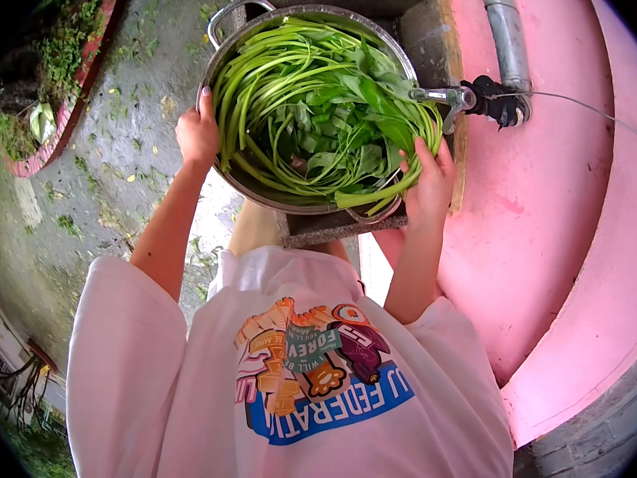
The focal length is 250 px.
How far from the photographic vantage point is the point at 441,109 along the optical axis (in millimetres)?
276

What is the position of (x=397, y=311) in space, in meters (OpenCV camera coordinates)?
(0.112, 0.103, 0.327)

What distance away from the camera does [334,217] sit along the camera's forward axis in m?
0.580

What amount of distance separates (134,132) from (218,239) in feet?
2.808

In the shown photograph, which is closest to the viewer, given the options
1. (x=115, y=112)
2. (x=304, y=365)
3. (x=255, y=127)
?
(x=304, y=365)

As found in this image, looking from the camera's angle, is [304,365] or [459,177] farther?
[459,177]

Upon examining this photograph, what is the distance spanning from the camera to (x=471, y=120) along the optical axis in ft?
1.363

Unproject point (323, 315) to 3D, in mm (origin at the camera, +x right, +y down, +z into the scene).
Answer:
(6, 94, 292)

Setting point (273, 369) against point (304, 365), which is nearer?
point (273, 369)

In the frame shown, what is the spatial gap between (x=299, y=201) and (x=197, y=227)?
1118mm

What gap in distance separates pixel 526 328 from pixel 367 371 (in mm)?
386

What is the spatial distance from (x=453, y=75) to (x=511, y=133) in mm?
189

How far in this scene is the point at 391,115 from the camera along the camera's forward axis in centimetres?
30.7

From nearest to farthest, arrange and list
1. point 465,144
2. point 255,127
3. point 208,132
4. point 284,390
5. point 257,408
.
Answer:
point 257,408 < point 284,390 < point 208,132 < point 255,127 < point 465,144

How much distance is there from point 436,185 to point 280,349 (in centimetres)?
25.7

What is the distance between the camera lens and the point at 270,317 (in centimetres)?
23.3

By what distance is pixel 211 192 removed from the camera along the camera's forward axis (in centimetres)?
125.2

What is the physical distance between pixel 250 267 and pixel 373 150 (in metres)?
0.330

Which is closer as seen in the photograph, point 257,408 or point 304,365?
point 257,408

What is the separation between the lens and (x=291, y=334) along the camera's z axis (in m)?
0.258

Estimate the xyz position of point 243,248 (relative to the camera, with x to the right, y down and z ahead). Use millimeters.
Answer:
(-177, 22, 557)

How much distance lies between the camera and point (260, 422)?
0.128m

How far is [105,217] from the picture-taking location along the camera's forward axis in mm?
1299
